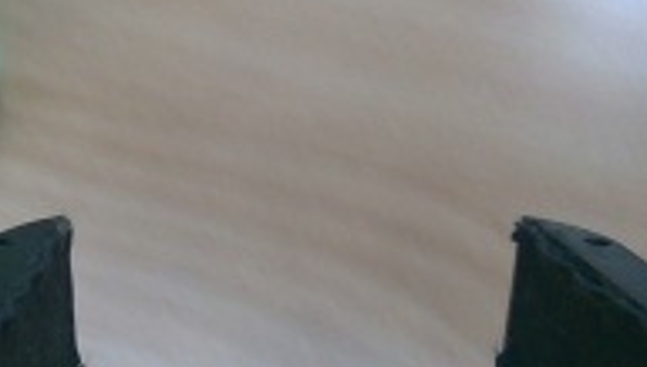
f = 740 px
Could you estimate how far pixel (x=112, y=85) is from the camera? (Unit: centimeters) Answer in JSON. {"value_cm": 18.1}
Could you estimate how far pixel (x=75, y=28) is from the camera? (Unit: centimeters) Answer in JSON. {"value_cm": 19.4}
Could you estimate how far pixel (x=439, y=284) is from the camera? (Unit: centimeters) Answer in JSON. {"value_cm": 14.9}
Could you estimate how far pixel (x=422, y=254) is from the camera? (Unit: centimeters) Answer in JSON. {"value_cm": 15.4}
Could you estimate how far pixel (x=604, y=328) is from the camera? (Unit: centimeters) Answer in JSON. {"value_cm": 8.3}
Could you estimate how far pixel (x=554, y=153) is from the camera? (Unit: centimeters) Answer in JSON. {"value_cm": 17.2}
